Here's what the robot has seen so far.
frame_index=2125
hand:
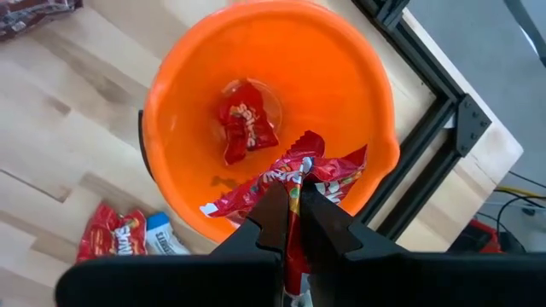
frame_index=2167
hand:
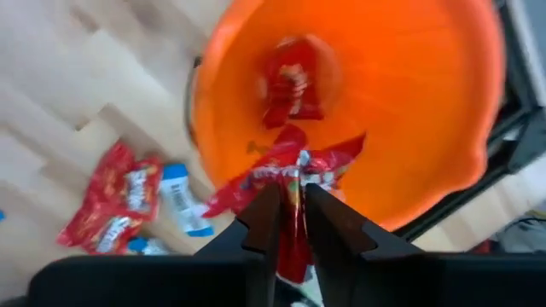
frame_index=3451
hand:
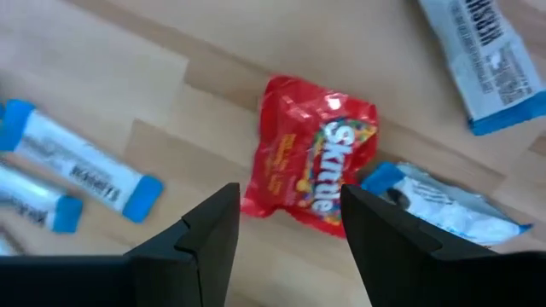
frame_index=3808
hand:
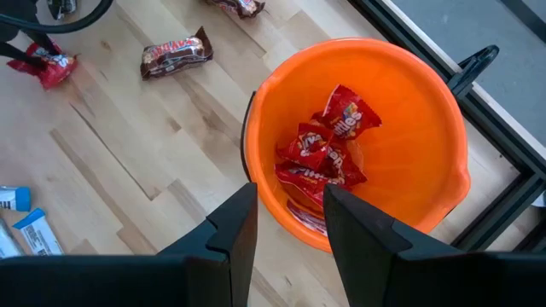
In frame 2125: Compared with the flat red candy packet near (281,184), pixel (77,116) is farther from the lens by 163 millimetres.
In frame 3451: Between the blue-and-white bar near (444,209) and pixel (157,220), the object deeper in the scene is pixel (157,220).
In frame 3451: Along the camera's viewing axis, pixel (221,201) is 87 millimetres out.
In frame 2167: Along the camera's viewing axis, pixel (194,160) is 284 millimetres out.
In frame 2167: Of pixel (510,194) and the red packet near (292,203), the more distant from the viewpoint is pixel (510,194).
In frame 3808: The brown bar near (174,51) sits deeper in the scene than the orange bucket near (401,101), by 80 millimetres.
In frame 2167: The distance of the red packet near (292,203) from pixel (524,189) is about 436 millimetres.
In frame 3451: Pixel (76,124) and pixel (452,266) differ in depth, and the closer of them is pixel (452,266).
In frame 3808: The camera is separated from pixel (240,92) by 352 millimetres.
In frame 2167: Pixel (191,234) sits 310 millimetres from the camera.
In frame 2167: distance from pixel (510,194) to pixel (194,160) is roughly 417 millimetres
